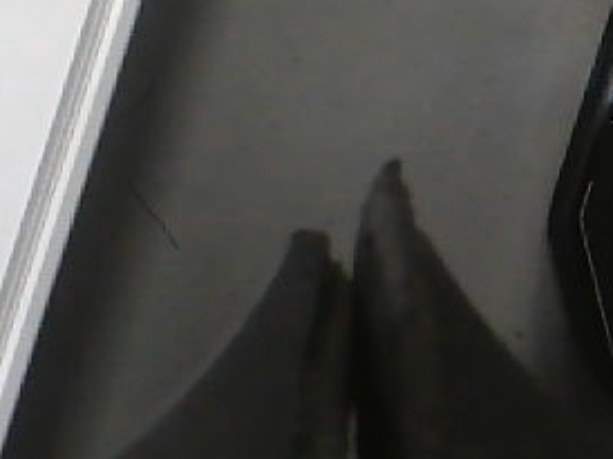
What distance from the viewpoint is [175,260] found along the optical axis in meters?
1.022

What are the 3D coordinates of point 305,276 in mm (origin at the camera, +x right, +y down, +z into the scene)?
(0, 5, 112)

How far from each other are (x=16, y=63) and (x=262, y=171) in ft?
2.187

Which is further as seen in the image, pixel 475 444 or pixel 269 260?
pixel 269 260

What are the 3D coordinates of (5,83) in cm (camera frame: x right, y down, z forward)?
(-9.1, -4.4, 33.4)

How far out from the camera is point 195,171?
3.315ft

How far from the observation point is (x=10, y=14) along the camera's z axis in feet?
1.074

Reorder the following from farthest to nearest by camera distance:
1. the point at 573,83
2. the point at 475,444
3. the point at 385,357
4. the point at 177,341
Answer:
the point at 177,341
the point at 573,83
the point at 385,357
the point at 475,444

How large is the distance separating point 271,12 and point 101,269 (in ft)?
0.926

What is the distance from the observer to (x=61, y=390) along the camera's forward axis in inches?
41.36

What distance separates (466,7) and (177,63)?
269mm

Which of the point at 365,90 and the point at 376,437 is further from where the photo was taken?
the point at 365,90

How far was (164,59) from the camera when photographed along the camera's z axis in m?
1.005

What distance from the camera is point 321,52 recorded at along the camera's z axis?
0.979 m

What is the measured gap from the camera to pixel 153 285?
102.8 cm

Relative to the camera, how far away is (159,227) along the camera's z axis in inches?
40.21

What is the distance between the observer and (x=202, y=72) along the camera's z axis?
3.282 feet

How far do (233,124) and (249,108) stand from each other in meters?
0.020

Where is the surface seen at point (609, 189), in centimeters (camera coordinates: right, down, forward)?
(23.9, -3.1, 86.2)

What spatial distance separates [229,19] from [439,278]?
912 millimetres

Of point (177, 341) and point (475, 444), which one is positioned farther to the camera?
point (177, 341)

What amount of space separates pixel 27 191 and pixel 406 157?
651mm

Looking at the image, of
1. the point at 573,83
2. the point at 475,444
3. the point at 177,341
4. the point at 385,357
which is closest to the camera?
the point at 475,444
